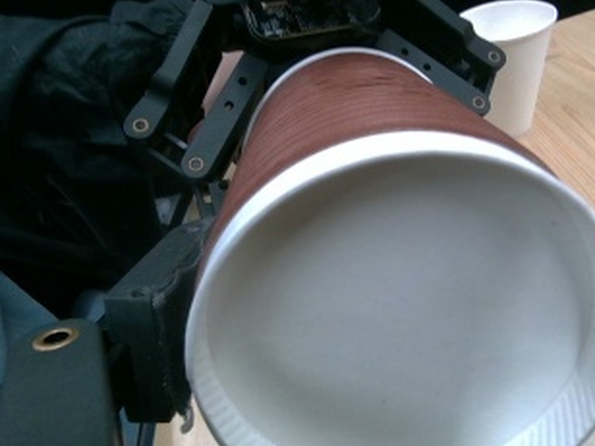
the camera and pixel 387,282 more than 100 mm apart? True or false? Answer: False
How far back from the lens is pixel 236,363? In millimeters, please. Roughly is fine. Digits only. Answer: 70
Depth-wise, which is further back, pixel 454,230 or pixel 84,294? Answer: pixel 84,294
